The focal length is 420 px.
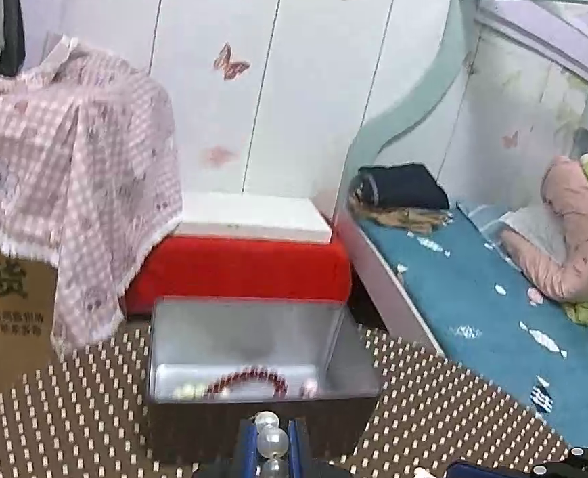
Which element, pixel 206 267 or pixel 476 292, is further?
pixel 206 267

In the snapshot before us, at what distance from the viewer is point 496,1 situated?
53.81 inches

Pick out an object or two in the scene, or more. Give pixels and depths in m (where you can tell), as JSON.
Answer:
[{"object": "blue sheet", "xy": [511, 307], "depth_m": 1.153}, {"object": "red bead bracelet", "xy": [250, 376]}, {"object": "pink checked cloth", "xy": [37, 158], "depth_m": 0.681}, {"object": "grey open box", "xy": [166, 361]}]

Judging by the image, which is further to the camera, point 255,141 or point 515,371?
point 255,141

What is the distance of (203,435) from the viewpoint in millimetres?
228

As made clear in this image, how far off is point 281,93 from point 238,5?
1.229 ft

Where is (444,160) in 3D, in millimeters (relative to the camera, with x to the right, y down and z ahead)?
(648, -359, 1725)

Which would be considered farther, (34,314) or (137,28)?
(137,28)

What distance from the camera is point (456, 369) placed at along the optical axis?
0.384 meters

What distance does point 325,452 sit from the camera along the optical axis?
262 millimetres

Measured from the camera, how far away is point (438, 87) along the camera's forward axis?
155.3 cm

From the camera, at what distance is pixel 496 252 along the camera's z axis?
5.006 ft

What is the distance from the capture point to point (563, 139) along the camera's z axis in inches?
69.02

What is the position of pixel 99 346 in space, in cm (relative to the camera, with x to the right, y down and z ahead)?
(-16.9, 8.7, 32.6)

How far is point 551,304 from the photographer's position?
1250 mm

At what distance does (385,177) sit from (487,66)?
0.722 m

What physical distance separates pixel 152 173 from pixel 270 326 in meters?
1.024

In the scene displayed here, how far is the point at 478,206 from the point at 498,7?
90.5cm
